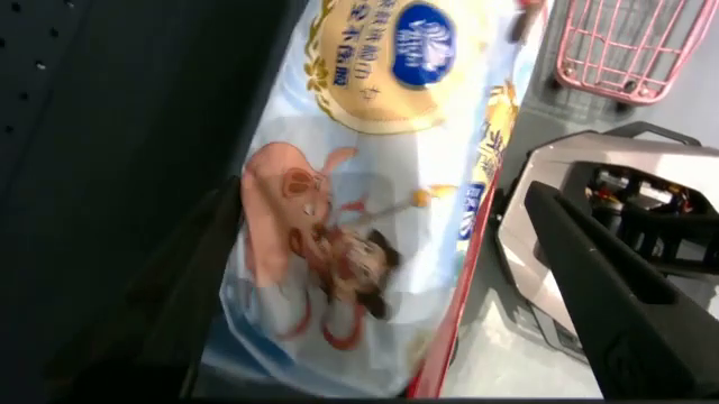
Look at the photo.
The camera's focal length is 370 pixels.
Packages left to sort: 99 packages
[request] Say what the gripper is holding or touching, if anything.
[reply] a shiny printed plastic package
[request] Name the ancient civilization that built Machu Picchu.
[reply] the Inca
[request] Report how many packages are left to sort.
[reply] There are 99 packages left to sort.
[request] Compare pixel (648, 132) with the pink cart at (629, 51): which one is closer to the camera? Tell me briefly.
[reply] I'd say pixel (648, 132).
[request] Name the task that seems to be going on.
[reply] handling a packaged product
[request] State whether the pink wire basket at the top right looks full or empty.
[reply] The visible part of the pink wire basket looks empty.
